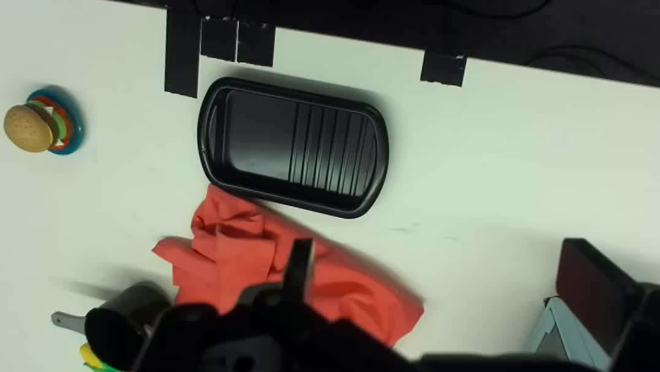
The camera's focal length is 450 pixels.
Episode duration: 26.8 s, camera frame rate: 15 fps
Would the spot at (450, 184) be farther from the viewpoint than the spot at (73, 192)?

No

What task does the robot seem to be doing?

Probably handling kitchen and toy items

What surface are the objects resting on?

A white tabletop

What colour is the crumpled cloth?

The crumpled cloth is red.

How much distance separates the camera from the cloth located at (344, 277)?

Roughly 62.0 cm

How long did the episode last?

26.8 s

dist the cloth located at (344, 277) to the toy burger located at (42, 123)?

Roughly 47.3 cm

